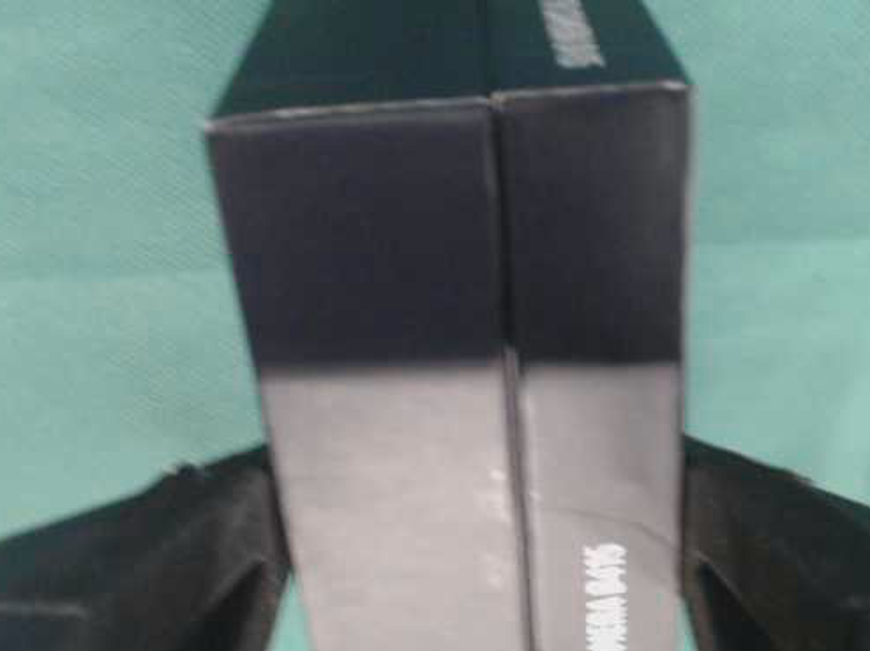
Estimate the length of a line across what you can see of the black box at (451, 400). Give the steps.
True size ≈ 4.6 cm
Edges: (263, 400), (678, 400)
Size in pixels = 678 − 263 = 415 px
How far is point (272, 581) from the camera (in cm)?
15.0
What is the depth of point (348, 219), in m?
0.109
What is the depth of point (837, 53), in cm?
20.9
